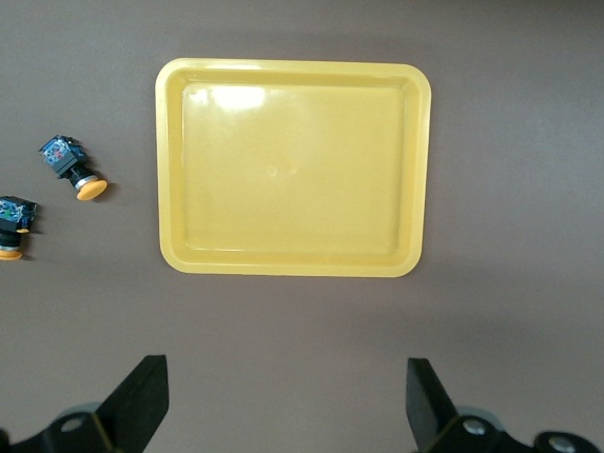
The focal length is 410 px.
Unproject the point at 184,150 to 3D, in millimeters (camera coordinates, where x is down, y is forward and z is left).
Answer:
(-99, 532, 151)

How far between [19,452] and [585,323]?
653mm

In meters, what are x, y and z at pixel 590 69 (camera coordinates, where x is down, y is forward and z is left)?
(-0.202, 0.499, -0.369)

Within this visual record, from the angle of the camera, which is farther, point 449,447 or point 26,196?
point 26,196

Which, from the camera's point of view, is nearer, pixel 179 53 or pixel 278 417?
pixel 179 53

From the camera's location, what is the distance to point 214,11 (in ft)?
1.648

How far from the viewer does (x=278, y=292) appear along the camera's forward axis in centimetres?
56.0

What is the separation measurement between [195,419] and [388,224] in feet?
1.287

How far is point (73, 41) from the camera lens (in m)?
0.513

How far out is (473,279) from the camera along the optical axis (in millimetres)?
548

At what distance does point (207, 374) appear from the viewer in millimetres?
583

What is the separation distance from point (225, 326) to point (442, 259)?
311 mm

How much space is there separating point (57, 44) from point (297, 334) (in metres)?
0.486

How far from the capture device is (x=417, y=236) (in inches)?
20.26

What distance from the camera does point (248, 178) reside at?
536 mm

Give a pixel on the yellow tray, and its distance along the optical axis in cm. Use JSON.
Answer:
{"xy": [168, 175], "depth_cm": 51.2}

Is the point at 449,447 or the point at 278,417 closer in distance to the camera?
the point at 449,447

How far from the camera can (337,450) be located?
0.597 meters
